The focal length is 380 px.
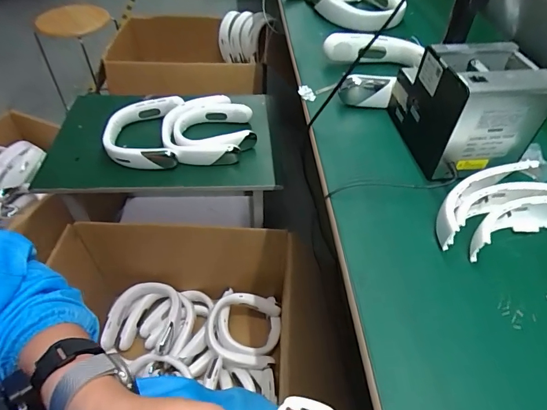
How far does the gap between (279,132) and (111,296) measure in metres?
0.720

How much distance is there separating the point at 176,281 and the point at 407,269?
2.695 feet

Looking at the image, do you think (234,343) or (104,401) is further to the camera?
(234,343)

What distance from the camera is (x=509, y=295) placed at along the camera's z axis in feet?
1.377

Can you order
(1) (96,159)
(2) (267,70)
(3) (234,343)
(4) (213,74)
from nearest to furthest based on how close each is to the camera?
1. (1) (96,159)
2. (3) (234,343)
3. (4) (213,74)
4. (2) (267,70)

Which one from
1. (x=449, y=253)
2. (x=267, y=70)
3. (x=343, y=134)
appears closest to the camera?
(x=449, y=253)

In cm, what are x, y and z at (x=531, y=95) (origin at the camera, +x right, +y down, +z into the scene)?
(31.0, -13.2, 45.6)

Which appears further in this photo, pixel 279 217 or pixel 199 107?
pixel 279 217

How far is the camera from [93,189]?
0.880 meters

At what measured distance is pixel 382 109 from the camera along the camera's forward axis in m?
0.664

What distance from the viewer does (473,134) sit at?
0.489 meters

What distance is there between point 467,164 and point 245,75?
1.044 meters

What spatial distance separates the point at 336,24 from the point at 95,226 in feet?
2.578

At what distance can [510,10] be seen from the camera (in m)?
2.317

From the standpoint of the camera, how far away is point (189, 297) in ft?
3.941

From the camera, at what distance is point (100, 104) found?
102.7cm

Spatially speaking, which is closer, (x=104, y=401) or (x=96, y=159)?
(x=104, y=401)

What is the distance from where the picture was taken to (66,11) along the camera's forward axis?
155.9 cm

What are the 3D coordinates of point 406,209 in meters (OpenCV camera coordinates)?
(0.173, 0.006, 0.493)

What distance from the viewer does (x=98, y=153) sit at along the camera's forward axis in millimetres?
938

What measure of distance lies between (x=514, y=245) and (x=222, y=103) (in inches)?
31.08

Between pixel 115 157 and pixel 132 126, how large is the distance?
0.538ft

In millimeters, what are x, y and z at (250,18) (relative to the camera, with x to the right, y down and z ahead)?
(-106, -842, 1704)
